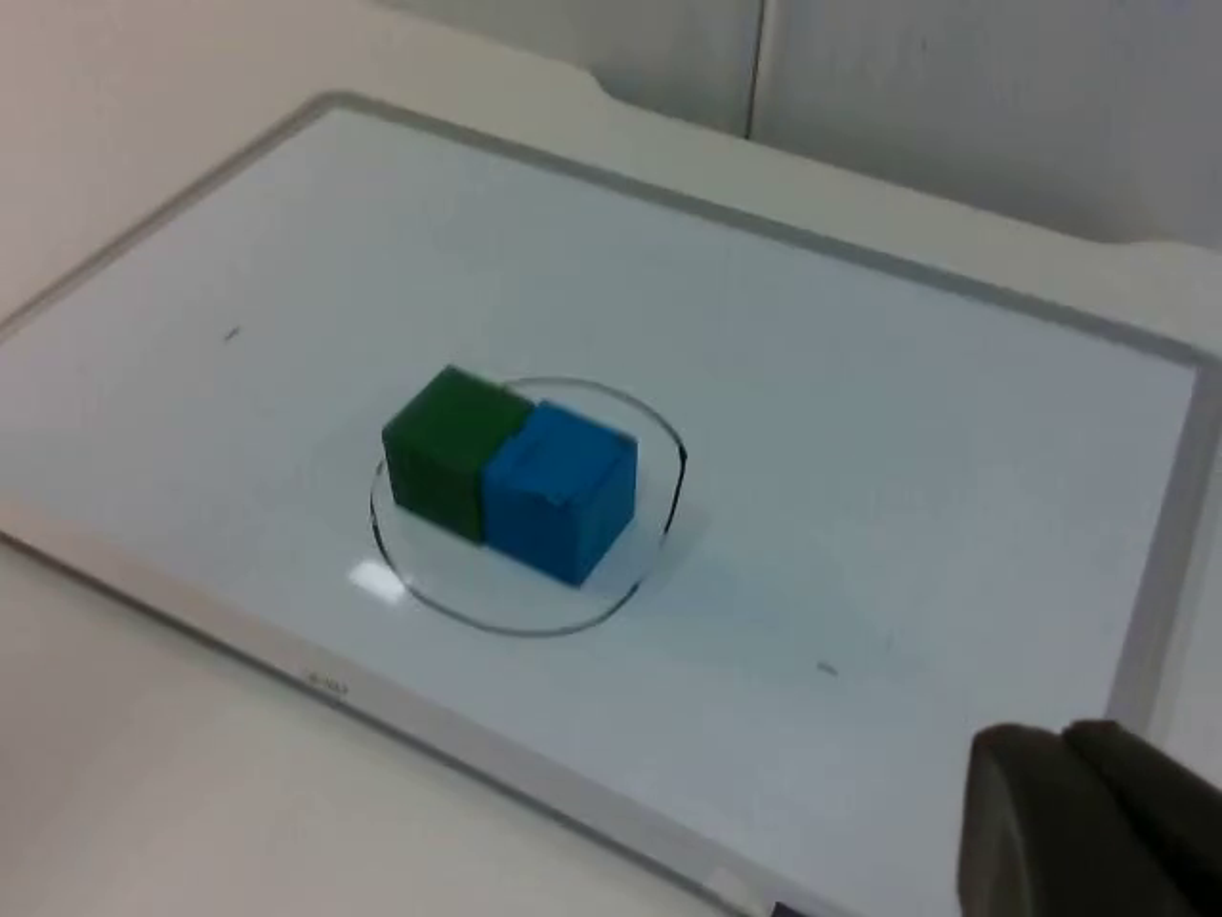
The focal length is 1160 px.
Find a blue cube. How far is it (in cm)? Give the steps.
Location: (558, 488)
Opposite edges: (523, 562), (592, 423)
Apparent span = √((592 − 523)² + (562 − 423)²) = 155 px
Physical span ≈ 6.7 cm
Depth = focal length × physical span ÷ apparent span = 1160 × 6.7 ÷ 155 = 50.1 cm
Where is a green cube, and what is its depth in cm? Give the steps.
Location: (443, 438)
Opposite edges: (420, 514), (479, 379)
Apparent span = √((479 − 420)² + (514 − 379)²) = 147 px
Physical span ≈ 6.6 cm
Depth = focal length × physical span ÷ apparent span = 1160 × 6.6 ÷ 147 = 52.1 cm
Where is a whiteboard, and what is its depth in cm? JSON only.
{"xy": [927, 545], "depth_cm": 53.0}
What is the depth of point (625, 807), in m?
0.439
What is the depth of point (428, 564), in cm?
51.7
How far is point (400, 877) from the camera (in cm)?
42.2
